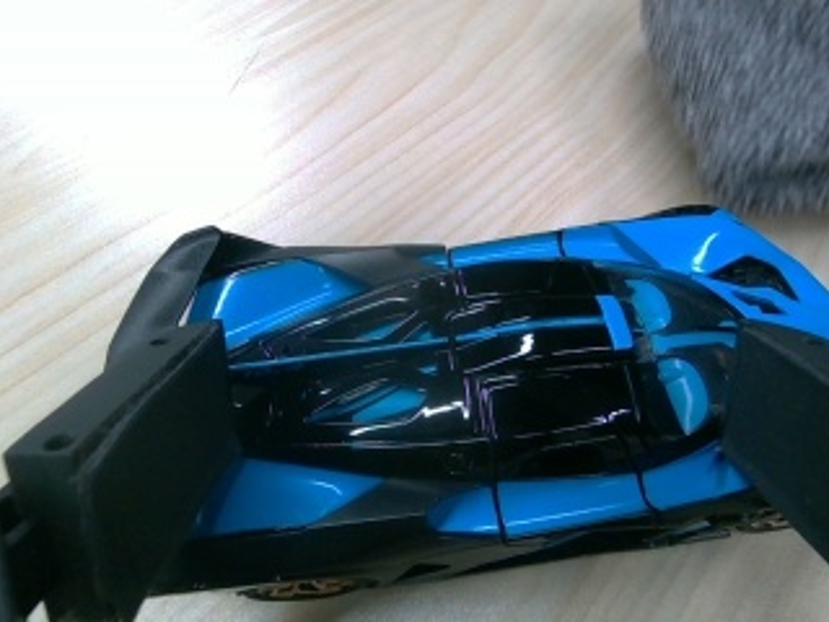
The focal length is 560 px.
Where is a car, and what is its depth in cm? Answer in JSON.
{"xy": [480, 382], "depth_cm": 10.0}
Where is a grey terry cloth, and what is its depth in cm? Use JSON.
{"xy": [819, 125], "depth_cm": 13.6}
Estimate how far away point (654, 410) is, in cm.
10.1
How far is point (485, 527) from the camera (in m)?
0.093
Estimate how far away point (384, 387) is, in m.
0.101
